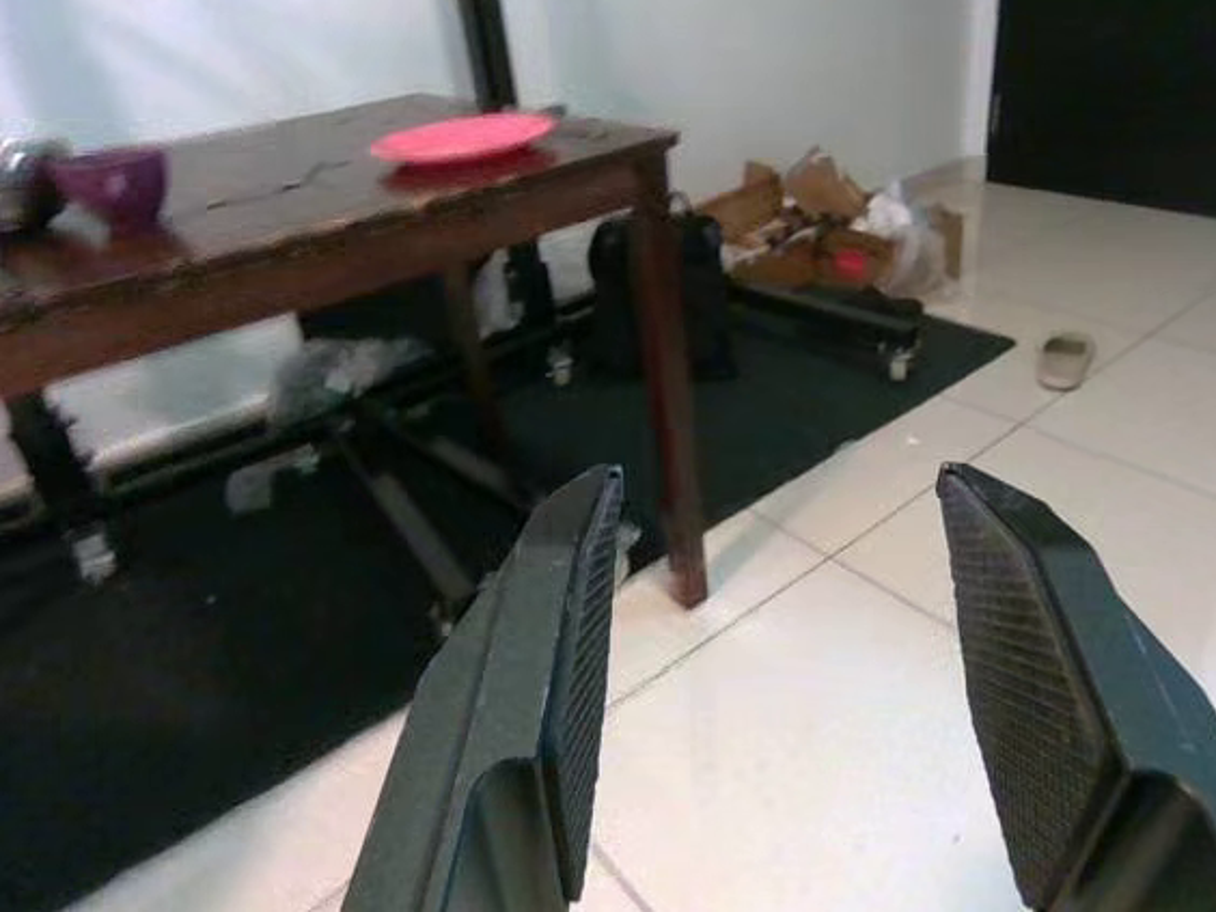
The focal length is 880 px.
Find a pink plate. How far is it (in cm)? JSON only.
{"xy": [477, 136], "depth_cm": 96.8}
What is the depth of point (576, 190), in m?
0.883
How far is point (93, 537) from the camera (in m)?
1.348
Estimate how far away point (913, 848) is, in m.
0.857
